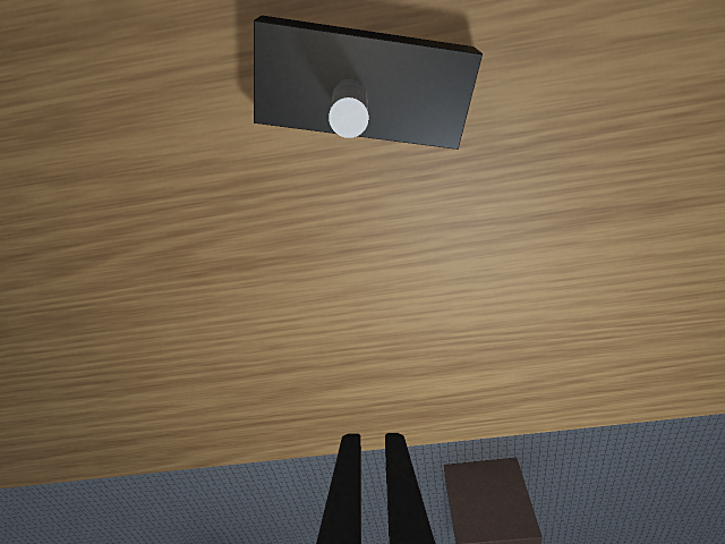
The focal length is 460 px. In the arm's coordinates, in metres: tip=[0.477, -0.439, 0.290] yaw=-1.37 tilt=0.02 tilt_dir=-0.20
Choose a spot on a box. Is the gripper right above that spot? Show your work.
Box: pixel (386, 67)
Where the gripper would land: (362, 117)
Error right in the picture ~ 0.021 m
Error up in the picture ~ 0.021 m
Picture right, in the arm's axes = (cos(yaw), sin(yaw)) = (cos(-1.37), sin(-1.37)) = (0.199, -0.980)
Picture up, in the arm's axes = (-sin(yaw), cos(yaw)) = (0.980, 0.199)
Move = error right * picture right + error up * picture up = 0.021 * (0.199, -0.980) + 0.021 * (0.980, 0.199) = (0.025, -0.016) m
Goal = tip + move = (0.477, -0.439) + (0.025, -0.016) = (0.502, -0.455) m
Distance to move = sqrt(0.025**2 + (-0.016)**2) = 0.030 m
Lined up (within 0.02 m)? 0.030 >= 0.02, so no
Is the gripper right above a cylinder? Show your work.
Cylinder: pixel (349, 109)
Where the gripper would land: (362, 117)
Error right in the picture ~ -0.008 m
Error up in the picture ~ 0.006 m
Picture right, in the arm's axes = (cos(yaw), sin(yaw)) = (cos(-1.37), sin(-1.37)) = (0.199, -0.980)
Picture up, in the arm's axes = (-sin(yaw), cos(yaw)) = (0.980, 0.199)
Move = error right * picture right + error up * picture up = -0.008 * (0.199, -0.980) + 0.006 * (0.980, 0.199) = (0.004, 0.009) m
Goal = tip + move = (0.477, -0.439) + (0.004, 0.009) = (0.481, -0.430) m
Distance to move = sqrt(0.004**2 + 0.009**2) = 0.010 m
Lined up (within 0.02 m)? 0.010 < 0.02, so yes
